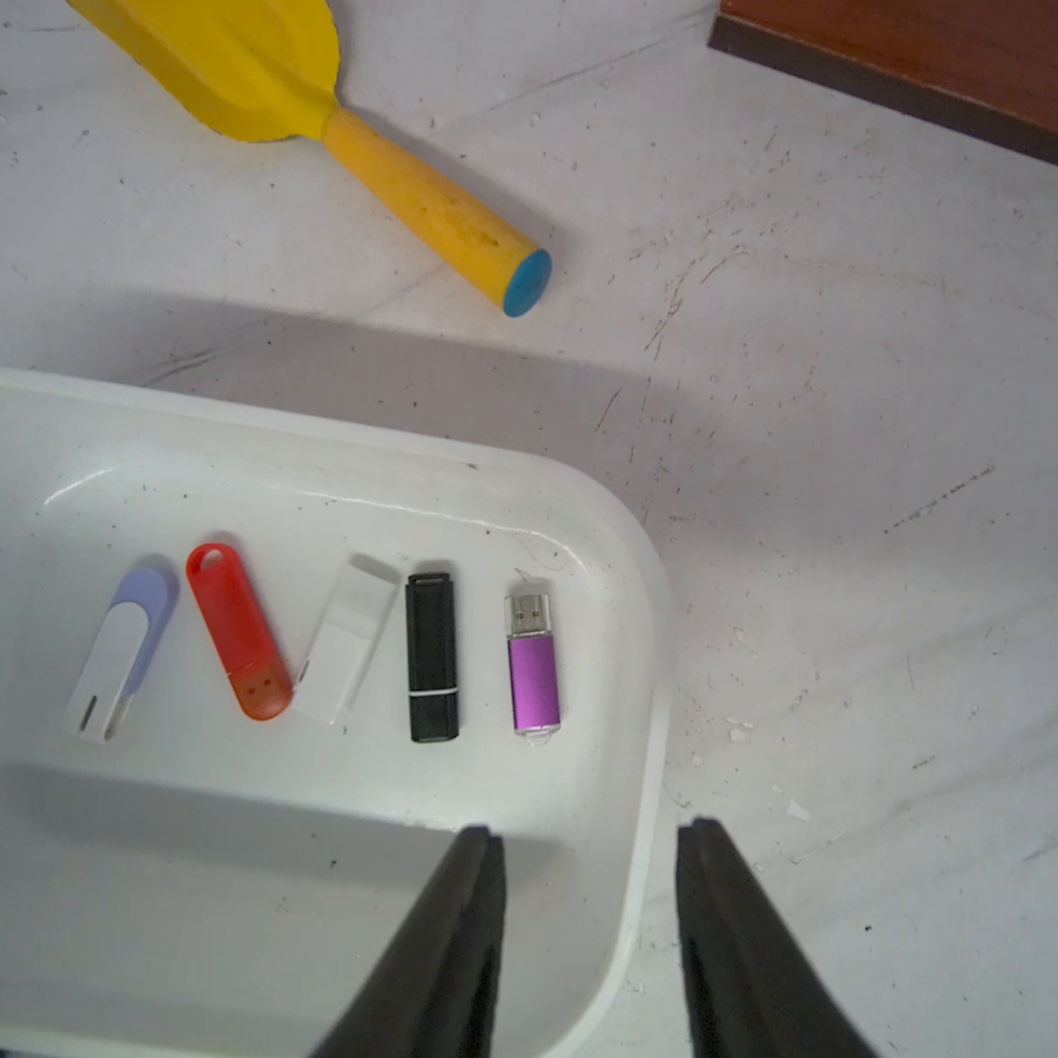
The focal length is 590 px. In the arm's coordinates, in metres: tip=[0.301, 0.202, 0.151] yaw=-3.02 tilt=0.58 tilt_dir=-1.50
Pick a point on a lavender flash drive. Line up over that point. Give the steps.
Lavender flash drive: pixel (529, 607)
Where the gripper would land: (578, 702)
Gap right in the picture ≈ -0.019 m
Gap up in the picture ≈ 0.034 m
Picture right, in the arm's axes = (cos(yaw), sin(yaw)) = (cos(-3.02), sin(-3.02)) = (-0.993, -0.121)
Picture up, in the arm's axes = (-sin(yaw), cos(yaw)) = (0.121, -0.993)
Move = gap right × picture right + gap up × picture up = -0.019 × (-0.993, -0.121) + 0.034 × (0.121, -0.993) = (0.023, -0.031) m
New position = tip + move = (0.301, 0.202) + (0.023, -0.031) = (0.324, 0.171) m
Distance to move = √(0.023² + (-0.031)²) = 0.039 m
Lined up to begin with (within 0.02 m)? 0.039 ≥ 0.02, so no
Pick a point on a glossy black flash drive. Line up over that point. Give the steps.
Glossy black flash drive: pixel (429, 607)
Where the gripper would land: (578, 702)
Gap right in the picture ≈ -0.056 m
Gap up in the picture ≈ 0.034 m
Picture right, in the arm's axes = (cos(yaw), sin(yaw)) = (cos(-3.02), sin(-3.02)) = (-0.993, -0.121)
Picture up, in the arm's axes = (-sin(yaw), cos(yaw)) = (0.121, -0.993)
Move = gap right × picture right + gap up × picture up = -0.056 × (-0.993, -0.121) + 0.034 × (0.121, -0.993) = (0.060, -0.027) m
New position = tip + move = (0.301, 0.202) + (0.060, -0.027) = (0.361, 0.175) m
Distance to move = √(0.060² + (-0.027)²) = 0.066 m
Lined up to begin with (within 0.02 m)? 0.066 ≥ 0.02, so no
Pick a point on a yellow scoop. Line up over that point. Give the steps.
Yellow scoop: pixel (241, 56)
Where the gripper would land: (578, 702)
Gap right in the picture ≈ -0.136 m
Gap up in the picture ≈ 0.233 m
Picture right, in the arm's axes = (cos(yaw), sin(yaw)) = (cos(-3.02), sin(-3.02)) = (-0.993, -0.121)
Picture up, in the arm's axes = (-sin(yaw), cos(yaw)) = (0.121, -0.993)
Move = gap right × picture right + gap up × picture up = -0.136 × (-0.993, -0.121) + 0.233 × (0.121, -0.993) = (0.163, -0.215) m
New position = tip + move = (0.301, 0.202) + (0.163, -0.215) = (0.464, -0.013) m
Distance to move = √(0.163² + (-0.215)²) = 0.270 m
Lined up to begin with (within 0.02 m)? 0.270 ≥ 0.02, so no
